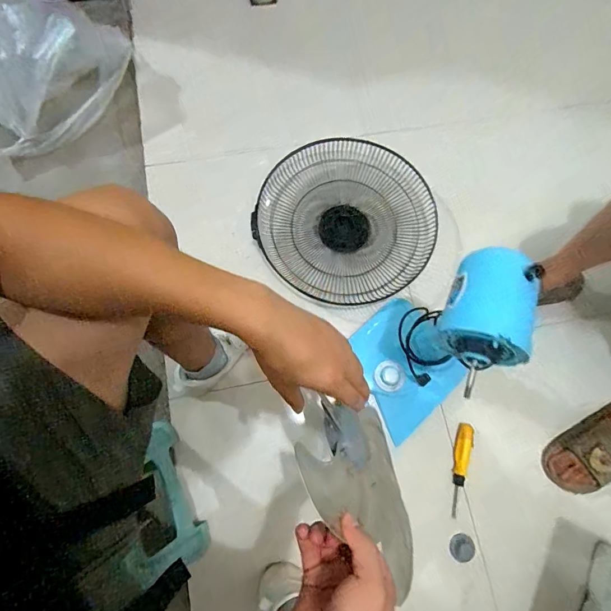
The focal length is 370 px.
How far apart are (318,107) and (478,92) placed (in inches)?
17.65

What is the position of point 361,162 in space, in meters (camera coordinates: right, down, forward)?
(0.147, -0.375, 0.966)

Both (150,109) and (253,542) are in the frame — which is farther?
(150,109)

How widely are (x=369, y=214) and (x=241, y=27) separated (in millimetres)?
882

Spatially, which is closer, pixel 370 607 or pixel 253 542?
pixel 370 607

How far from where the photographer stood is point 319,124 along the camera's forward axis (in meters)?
1.128

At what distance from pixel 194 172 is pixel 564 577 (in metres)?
1.275

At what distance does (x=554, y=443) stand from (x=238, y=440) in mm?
699

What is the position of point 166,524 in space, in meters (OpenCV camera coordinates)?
(-0.243, 0.383, 0.644)

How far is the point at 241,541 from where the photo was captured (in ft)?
2.456

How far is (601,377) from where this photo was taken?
88.6 cm

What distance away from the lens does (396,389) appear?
78.2cm

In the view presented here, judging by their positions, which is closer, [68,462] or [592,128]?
[68,462]

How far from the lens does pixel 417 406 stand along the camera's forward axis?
773 millimetres

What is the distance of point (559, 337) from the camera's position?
0.935m

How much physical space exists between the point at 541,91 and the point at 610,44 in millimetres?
158

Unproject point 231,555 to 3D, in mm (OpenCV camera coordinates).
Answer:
(-148, 502, 742)

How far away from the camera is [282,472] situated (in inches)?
30.72

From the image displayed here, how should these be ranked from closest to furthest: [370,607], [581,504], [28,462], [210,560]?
[370,607] → [28,462] → [210,560] → [581,504]

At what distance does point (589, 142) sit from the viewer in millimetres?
1015

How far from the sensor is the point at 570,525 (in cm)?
81.3

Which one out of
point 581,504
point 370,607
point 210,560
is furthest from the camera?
point 581,504

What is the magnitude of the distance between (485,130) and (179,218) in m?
0.917
